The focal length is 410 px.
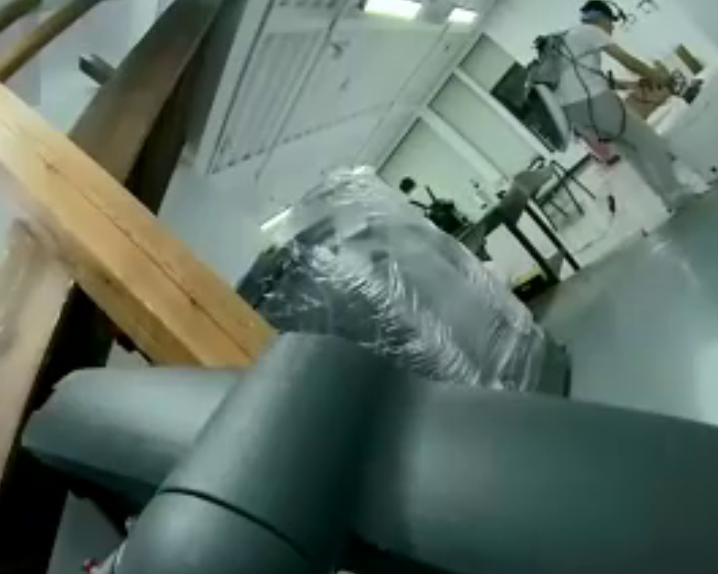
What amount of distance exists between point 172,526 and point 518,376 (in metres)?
1.283

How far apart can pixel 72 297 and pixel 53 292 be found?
4.1 cm

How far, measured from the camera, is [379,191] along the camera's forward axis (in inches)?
55.33

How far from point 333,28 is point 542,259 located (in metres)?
2.335

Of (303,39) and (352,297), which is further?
(303,39)

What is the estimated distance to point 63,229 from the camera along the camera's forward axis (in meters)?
0.621

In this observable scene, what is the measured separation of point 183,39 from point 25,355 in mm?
1432

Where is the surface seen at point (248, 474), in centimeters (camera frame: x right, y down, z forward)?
(-2.2, 3.9, 7.8)

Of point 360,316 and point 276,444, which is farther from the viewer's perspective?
point 360,316

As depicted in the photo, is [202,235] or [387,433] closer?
[387,433]

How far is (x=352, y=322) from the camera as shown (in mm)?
1158

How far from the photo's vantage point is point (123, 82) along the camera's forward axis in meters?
1.158

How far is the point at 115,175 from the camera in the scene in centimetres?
93.8

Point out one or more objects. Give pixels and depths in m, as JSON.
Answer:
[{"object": "nozzle", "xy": [433, 485], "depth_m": 0.090}]

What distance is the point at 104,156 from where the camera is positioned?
949 millimetres

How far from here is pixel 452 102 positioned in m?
6.273

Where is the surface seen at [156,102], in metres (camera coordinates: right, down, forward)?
(-0.575, -0.605, 1.175)

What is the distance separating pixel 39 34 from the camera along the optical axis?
3.267 ft
